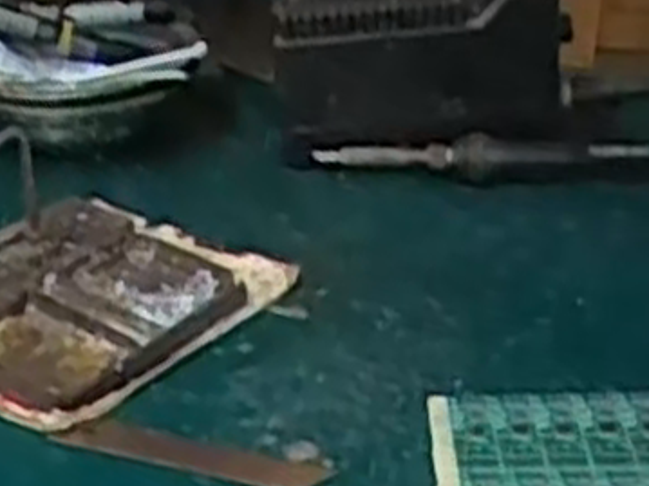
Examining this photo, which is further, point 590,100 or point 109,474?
point 590,100

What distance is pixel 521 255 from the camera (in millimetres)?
625

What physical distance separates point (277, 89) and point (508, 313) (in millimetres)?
203

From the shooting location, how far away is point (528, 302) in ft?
1.92

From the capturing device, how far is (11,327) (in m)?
0.53

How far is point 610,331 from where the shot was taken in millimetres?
575

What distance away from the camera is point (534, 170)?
0.70m

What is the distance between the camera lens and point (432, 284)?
1.944ft

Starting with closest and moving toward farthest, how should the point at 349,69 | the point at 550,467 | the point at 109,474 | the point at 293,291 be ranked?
the point at 550,467 < the point at 109,474 < the point at 293,291 < the point at 349,69

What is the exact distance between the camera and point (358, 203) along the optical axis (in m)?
0.68

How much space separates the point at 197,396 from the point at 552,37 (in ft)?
0.96

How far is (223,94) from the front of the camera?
0.76m

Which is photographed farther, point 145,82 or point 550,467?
point 145,82

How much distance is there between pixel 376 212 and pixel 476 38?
4.01 inches

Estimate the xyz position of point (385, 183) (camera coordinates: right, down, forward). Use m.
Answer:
(0.032, -0.031, 0.704)

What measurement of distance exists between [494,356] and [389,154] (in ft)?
0.61

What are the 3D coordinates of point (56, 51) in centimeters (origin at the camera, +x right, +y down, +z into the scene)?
(-14.3, -10.2, 71.9)

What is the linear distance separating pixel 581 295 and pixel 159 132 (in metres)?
0.25

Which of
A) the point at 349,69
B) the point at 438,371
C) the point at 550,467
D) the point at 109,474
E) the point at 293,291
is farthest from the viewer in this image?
the point at 349,69

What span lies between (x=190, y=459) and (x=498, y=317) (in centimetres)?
16.2

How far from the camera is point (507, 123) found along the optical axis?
68.6cm

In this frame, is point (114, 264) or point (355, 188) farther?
point (355, 188)

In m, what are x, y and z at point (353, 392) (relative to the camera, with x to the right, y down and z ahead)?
(0.011, 0.056, 0.513)
